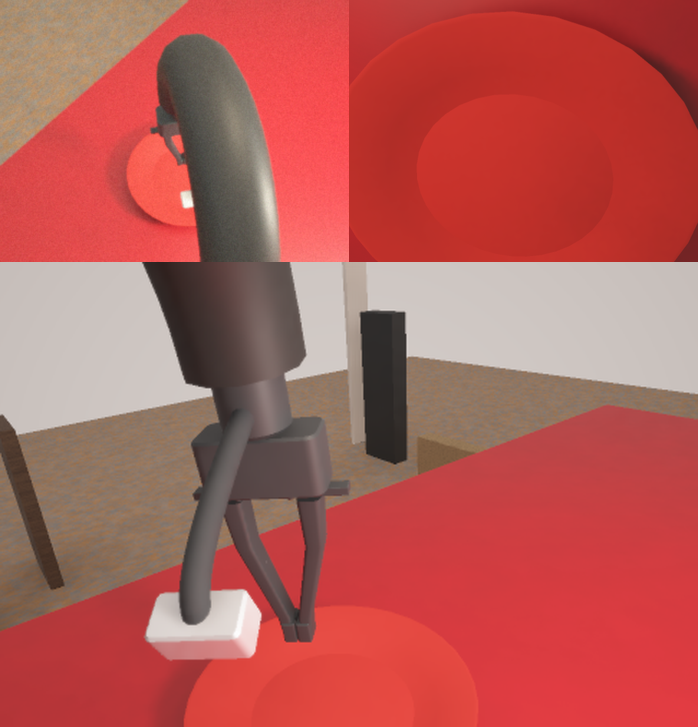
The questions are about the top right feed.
Q: How far is it from the surface at [437, 49] over to the surface at [663, 248]?
A: Somewhere around 20.3 cm.
Q: Looking at this photo, would you say the surface at [437, 49] is nearer to the camera than the plate at [516, 156]?
A: Yes.
Q: What is the distance between the camera and the surface at [431, 213]?
A: The surface at [431, 213] sits about 26.1 cm away.
Q: what depth is the surface at [497, 65] at
A: It's roughly 19.4 cm from the lens.
